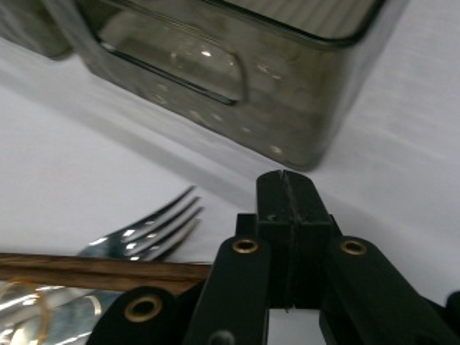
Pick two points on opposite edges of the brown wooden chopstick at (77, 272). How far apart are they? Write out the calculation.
True size: about 1.1 cm
Endpoints: (76, 287), (78, 258)
Size in pixels = sqrt((78 - 76)^2 + (287 - 258)^2) = 29 px
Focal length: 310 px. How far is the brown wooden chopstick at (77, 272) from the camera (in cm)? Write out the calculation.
Distance = focal length * true size / size in pixels = 310 * 1.1 / 29 = 11.8 cm
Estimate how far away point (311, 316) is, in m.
0.11
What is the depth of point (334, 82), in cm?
10.0
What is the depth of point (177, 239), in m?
0.14
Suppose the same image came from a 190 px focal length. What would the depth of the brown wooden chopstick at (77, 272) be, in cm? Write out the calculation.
Distance = focal length * true size / size in pixels = 190 * 1.1 / 29 = 7.2 cm
